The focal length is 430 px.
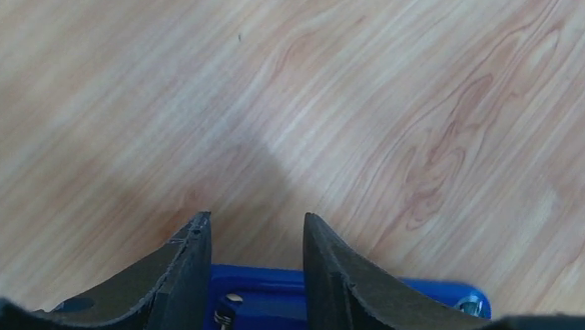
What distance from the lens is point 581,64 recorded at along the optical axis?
0.789 feet

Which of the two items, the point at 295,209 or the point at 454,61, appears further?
the point at 454,61

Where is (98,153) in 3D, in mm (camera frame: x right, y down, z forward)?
(-61, -4, 133)

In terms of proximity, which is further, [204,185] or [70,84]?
[204,185]

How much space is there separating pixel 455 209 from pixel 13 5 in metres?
0.193

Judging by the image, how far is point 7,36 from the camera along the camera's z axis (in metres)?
0.117

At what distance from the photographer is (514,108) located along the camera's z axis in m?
0.220

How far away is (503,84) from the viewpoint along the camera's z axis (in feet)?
0.704

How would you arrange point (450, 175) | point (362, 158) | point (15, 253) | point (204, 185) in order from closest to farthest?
point (15, 253), point (204, 185), point (362, 158), point (450, 175)

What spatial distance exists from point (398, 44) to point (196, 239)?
0.120 meters

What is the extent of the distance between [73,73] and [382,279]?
0.105m

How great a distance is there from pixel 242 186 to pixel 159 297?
82 millimetres

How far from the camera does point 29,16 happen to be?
119 mm

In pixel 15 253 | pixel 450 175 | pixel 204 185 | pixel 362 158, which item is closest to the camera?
pixel 15 253

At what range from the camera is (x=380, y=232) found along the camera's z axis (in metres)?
0.190

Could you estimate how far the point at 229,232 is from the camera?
0.157m

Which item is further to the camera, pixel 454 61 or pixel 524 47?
pixel 524 47

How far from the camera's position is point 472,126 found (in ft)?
0.684

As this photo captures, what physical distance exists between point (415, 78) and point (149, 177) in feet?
0.386

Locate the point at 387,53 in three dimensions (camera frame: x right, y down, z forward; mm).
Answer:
(38, -45, 181)

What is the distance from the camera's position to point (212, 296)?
5.44 inches

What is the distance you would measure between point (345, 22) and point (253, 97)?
0.157 ft

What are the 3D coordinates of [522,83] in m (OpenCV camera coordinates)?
(0.112, -0.040, 0.221)
